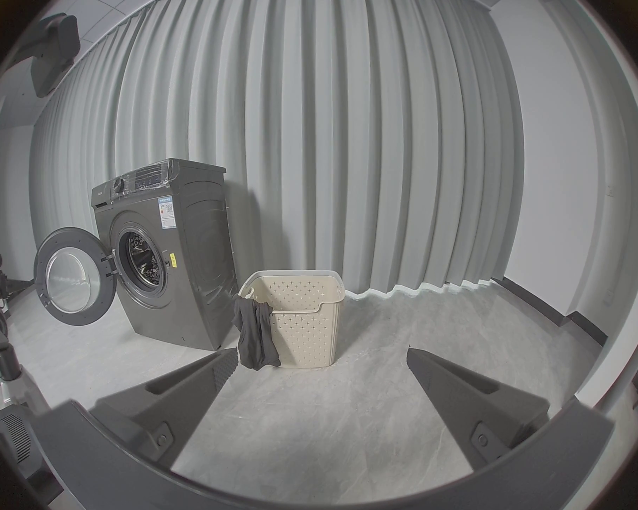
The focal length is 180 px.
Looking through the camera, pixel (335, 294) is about eight hundred six millimetres away.
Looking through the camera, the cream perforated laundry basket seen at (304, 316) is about six hundred eleven millimetres away.
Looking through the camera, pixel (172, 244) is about five hundred fifty-nine millimetres away.
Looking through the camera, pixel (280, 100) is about eight hundred eighty-eight millimetres away.
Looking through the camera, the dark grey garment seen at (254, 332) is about five hundred fifty-nine millimetres away.
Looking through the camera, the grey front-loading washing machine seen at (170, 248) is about five hundred sixty-four millimetres away.
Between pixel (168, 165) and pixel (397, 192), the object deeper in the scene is pixel (397, 192).
